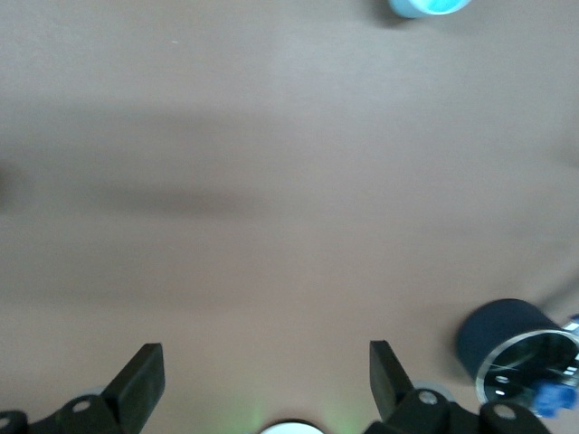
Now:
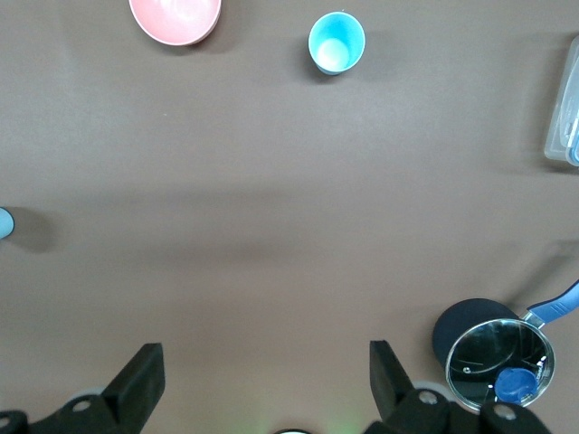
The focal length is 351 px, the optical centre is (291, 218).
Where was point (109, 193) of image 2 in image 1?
[87, 141]
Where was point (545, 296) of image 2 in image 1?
out of view
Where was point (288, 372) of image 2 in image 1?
[295, 364]
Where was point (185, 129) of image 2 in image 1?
[200, 66]
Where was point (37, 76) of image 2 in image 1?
out of view
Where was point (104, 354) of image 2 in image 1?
[75, 338]
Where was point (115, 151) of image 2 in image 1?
[98, 84]
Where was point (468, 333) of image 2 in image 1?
[510, 342]
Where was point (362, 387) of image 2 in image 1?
hidden
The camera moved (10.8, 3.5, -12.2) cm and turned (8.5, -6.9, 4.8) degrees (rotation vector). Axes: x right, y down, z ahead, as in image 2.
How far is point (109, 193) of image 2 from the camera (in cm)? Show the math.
Match in image 1: (87, 141)
Lens distortion: small
With the camera's turn undone = (87, 141) rotated by (-8.5, 6.9, -4.8) degrees = (140, 211)
Shift in x = 140 - 109 = 31 px
Pixels from centre = 140 - 291 = -151 px
Depth = (focal length · move right - pixels from centre · move ahead) / shift = (351 · 10.8 - (-151) · (-12.2)) / 31 = (3790.8 - 1842.2) / 31 = 1948.6 / 31 = 62.9 cm
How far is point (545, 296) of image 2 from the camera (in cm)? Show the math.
Match in image 1: out of view, so can't triangulate
Depth by eye ≈ 61.7 cm
